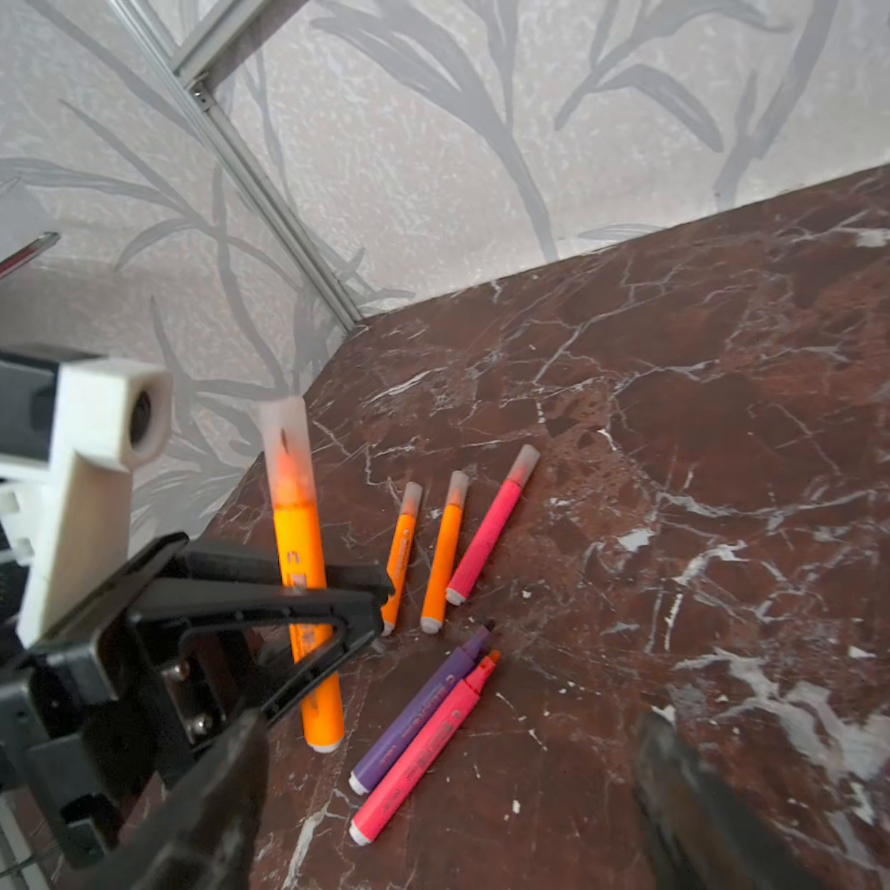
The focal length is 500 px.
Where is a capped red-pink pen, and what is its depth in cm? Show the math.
Location: (491, 531)
Edge pixels: (451, 604), (532, 447)
Apparent size = √((532 - 451)² + (604 - 447)²) = 177 px
True size ≈ 13.4 cm
Depth = focal length · true size / apparent size = 500 · 13.4 / 177 = 37.9 cm
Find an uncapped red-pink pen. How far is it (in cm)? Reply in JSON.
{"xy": [406, 770], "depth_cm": 28.7}
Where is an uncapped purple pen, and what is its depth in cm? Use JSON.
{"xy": [420, 709], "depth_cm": 30.7}
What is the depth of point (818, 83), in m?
0.439
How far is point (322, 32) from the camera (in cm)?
58.2
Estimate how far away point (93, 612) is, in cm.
16.3
